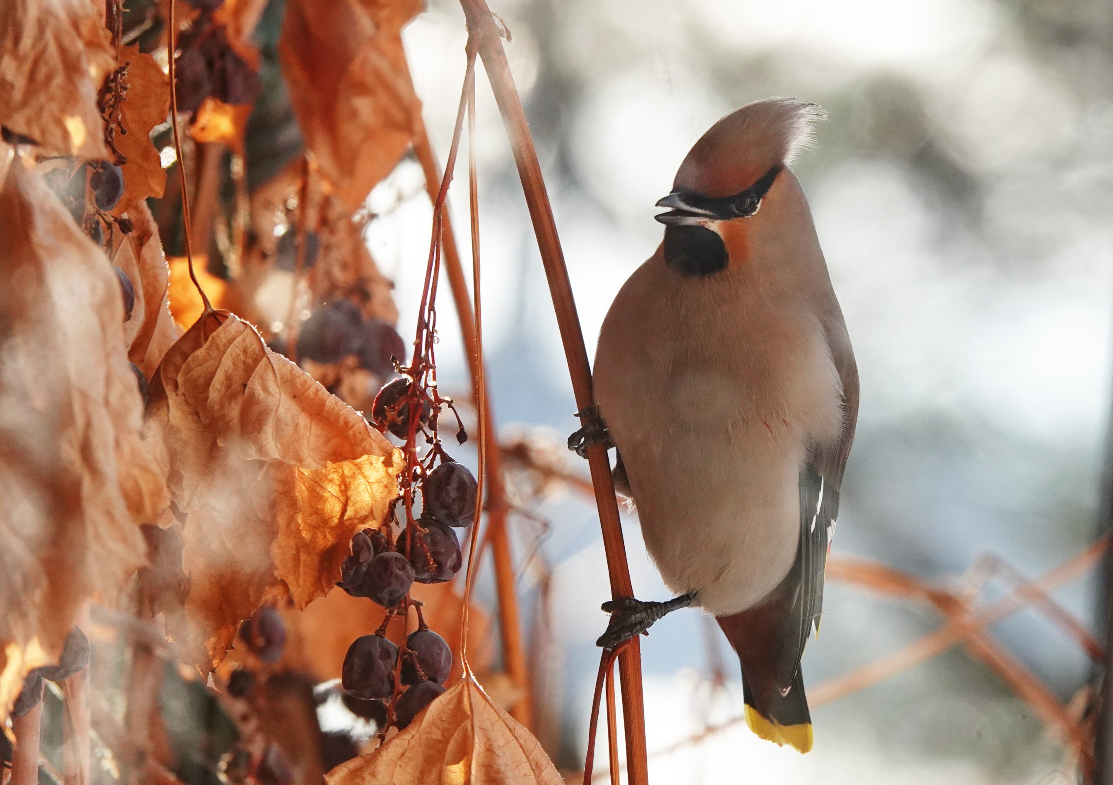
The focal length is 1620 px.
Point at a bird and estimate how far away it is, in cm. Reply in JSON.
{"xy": [734, 405], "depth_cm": 47.7}
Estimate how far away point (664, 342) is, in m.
0.48
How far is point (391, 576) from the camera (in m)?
0.36
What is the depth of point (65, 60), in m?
0.30
